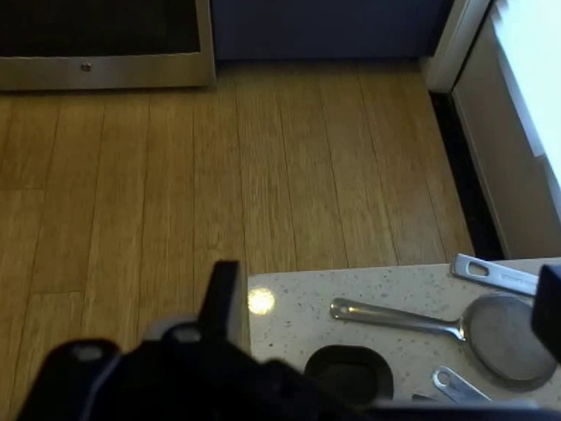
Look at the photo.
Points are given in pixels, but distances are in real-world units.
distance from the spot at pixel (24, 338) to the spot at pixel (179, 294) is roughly 0.38 metres
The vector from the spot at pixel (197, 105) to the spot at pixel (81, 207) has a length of 0.48 metres.
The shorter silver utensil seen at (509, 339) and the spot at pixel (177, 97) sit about 1.49 metres from each other.
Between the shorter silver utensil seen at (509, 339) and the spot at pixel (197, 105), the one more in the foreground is the shorter silver utensil seen at (509, 339).
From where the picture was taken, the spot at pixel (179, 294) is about 1.39 metres away.
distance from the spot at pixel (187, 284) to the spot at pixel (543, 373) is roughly 1.10 metres
